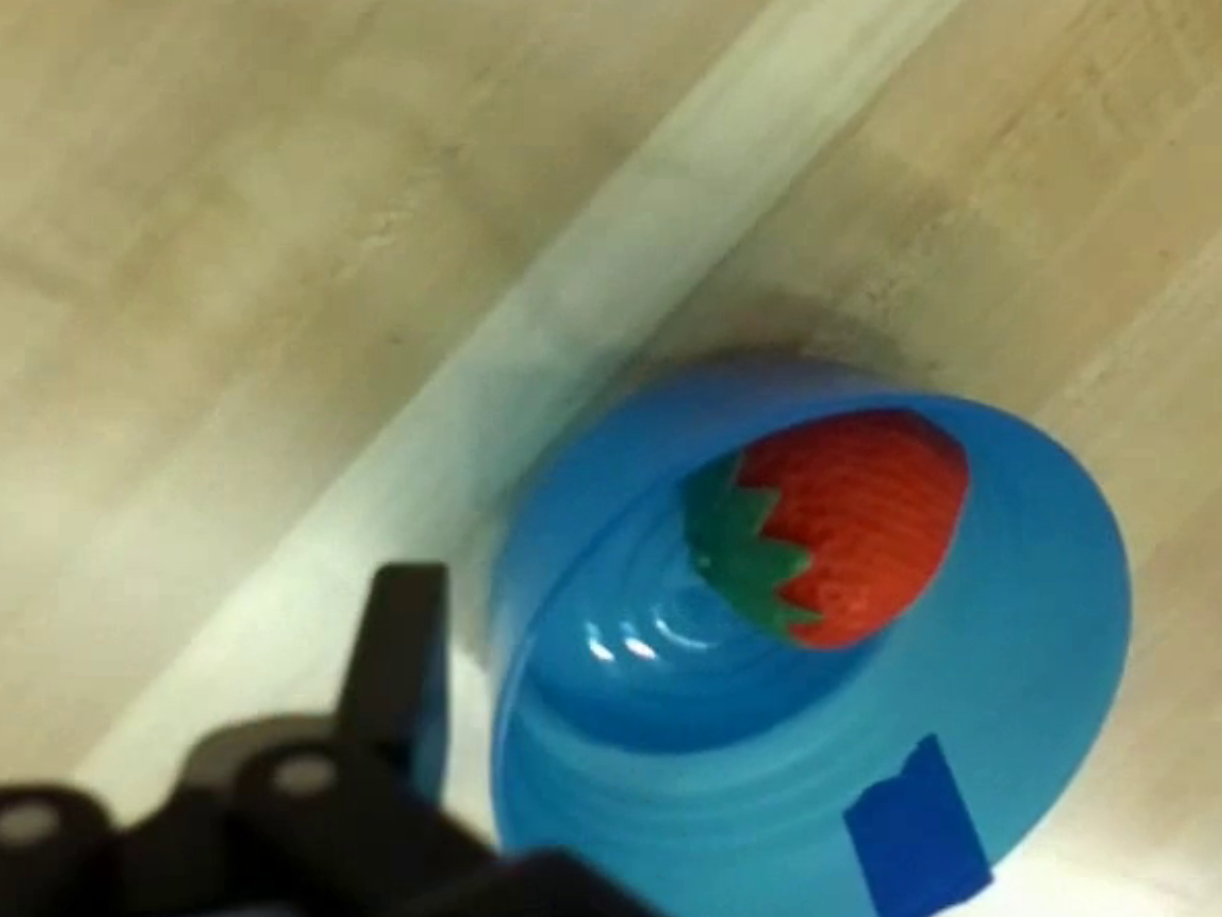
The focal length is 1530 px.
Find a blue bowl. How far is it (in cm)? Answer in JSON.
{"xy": [799, 787], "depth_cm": 31.8}
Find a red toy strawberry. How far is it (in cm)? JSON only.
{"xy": [826, 510], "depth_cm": 25.3}
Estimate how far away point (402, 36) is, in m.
0.241
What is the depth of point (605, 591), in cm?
29.8
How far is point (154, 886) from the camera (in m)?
0.108
